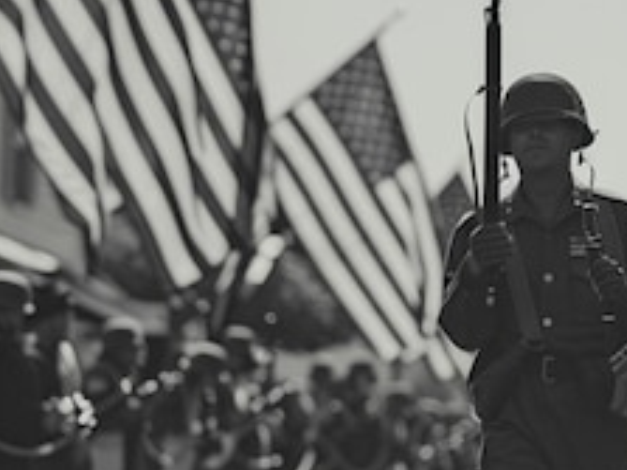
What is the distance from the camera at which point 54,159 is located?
23.3 metres

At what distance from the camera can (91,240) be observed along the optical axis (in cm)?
2381

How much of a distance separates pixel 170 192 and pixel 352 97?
8864 mm

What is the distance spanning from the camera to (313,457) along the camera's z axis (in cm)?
2942

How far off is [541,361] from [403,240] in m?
25.8

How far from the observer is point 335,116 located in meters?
33.8

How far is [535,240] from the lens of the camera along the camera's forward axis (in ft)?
31.9

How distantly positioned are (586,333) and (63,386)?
431 inches

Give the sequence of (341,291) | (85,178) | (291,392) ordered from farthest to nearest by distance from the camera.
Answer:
1. (341,291)
2. (291,392)
3. (85,178)

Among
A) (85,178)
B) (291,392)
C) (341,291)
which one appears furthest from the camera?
(341,291)

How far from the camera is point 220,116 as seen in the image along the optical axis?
26.8 meters

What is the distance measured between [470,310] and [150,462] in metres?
14.3

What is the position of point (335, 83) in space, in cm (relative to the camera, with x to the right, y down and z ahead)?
(24, -161, 3394)

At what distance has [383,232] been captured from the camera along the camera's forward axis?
3480 centimetres

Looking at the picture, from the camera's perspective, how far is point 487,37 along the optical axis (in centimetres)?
1064

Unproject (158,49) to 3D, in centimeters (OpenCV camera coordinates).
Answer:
(-121, -146, 2525)

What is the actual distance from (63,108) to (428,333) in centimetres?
1546

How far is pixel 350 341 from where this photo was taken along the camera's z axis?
202ft

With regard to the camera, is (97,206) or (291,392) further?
(291,392)

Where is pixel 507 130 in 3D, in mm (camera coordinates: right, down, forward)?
(598, -322, 9824)

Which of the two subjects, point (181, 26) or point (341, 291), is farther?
point (341, 291)

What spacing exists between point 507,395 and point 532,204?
0.61 metres
